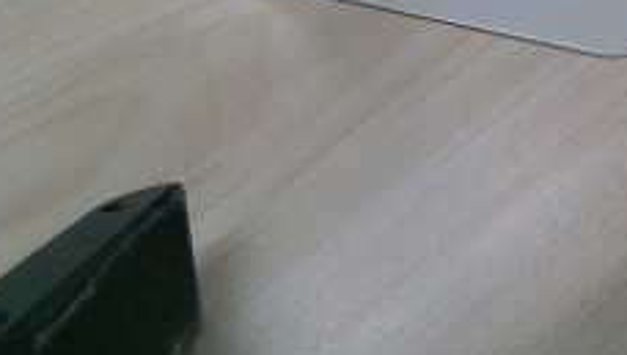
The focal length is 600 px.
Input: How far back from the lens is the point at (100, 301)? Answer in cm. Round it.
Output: I'd estimate 7 cm.
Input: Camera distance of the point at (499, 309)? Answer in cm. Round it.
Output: 10 cm or so.
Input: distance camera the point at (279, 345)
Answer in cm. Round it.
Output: Roughly 10 cm.
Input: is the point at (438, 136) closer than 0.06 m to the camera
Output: No.
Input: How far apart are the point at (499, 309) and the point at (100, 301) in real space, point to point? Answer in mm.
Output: Roughly 60 mm.
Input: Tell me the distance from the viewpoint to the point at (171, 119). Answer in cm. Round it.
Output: 12 cm, roughly.
